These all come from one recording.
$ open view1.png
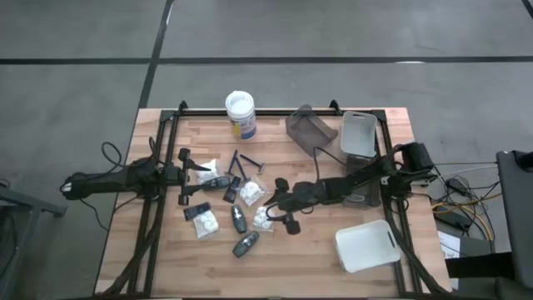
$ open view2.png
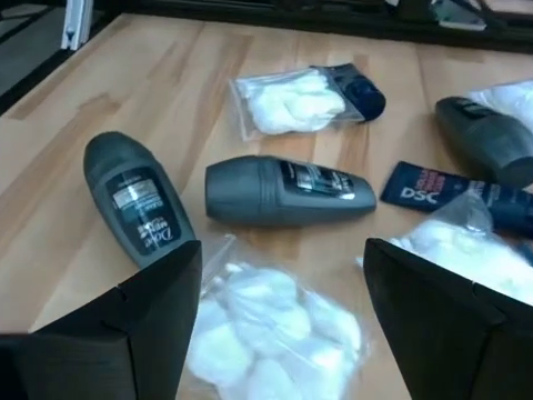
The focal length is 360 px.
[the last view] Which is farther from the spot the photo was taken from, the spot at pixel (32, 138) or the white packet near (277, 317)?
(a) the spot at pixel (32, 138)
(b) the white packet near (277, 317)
(a)
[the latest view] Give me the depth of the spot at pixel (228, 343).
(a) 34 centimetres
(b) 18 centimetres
(b)
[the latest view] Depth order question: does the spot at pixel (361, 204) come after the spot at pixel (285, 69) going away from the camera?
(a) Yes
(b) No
(b)
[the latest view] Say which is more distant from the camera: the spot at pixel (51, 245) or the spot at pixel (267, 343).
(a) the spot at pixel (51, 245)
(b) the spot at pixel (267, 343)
(a)
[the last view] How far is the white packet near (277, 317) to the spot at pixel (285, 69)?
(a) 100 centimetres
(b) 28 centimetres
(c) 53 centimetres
(b)
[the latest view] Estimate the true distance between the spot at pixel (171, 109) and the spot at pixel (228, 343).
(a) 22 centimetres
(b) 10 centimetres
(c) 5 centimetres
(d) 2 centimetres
(a)
